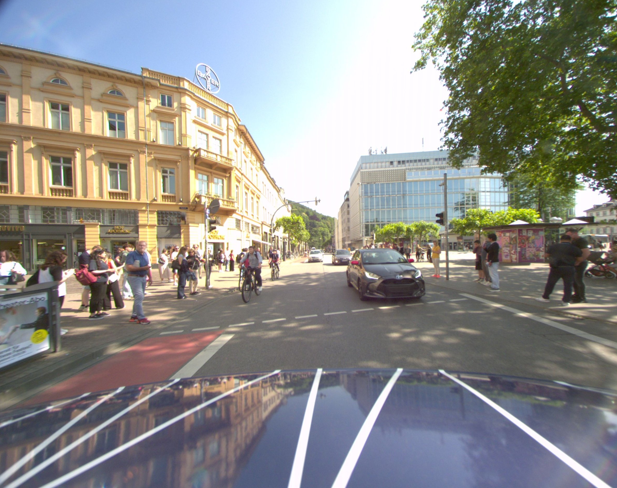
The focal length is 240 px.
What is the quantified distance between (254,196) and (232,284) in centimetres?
2402

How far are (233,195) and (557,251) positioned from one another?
24796 mm

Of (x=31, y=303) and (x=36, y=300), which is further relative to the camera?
(x=36, y=300)

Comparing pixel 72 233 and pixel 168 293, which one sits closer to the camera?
pixel 168 293

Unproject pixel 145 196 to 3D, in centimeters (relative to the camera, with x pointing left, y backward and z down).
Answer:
(1353, -2072, -394)

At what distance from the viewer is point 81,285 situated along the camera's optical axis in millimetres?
5440

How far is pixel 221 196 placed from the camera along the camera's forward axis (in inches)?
1005

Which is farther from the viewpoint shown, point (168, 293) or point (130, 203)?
point (130, 203)

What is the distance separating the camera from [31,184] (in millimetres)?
18327

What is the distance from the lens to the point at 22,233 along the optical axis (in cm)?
1813

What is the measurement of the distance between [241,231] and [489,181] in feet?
250

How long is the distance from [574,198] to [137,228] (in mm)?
80470

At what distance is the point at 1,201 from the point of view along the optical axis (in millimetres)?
17831

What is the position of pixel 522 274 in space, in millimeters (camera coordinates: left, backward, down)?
(-10777, -11312, 1533)

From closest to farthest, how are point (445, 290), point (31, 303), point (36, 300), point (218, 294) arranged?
point (31, 303), point (36, 300), point (445, 290), point (218, 294)

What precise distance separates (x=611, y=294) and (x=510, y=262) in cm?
1181

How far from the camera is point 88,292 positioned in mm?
5591

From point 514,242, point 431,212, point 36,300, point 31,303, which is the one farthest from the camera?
point 431,212

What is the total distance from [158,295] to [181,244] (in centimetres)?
1373

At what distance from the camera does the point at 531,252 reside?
52.8ft

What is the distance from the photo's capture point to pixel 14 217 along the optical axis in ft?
61.2

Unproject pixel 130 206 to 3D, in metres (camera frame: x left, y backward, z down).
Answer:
(14.60, -20.41, -3.05)

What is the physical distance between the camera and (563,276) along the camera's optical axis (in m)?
5.16
